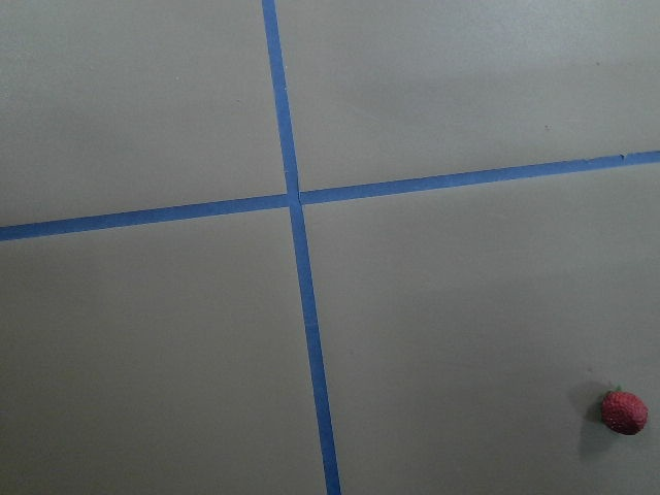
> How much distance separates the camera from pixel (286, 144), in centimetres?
35.6
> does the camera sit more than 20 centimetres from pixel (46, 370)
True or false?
True.
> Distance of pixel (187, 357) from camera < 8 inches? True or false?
False.
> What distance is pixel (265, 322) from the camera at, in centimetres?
34.4
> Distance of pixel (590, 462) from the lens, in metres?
0.359
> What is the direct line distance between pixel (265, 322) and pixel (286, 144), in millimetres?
131
